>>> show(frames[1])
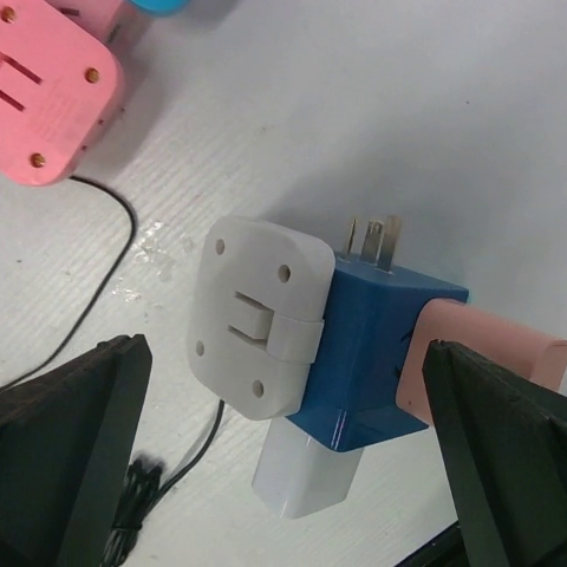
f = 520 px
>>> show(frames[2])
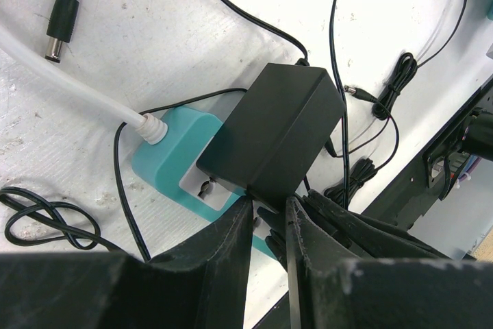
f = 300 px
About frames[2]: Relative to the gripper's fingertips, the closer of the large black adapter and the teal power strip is the large black adapter.
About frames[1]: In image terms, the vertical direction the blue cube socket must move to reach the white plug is up.
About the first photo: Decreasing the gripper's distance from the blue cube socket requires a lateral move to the right.
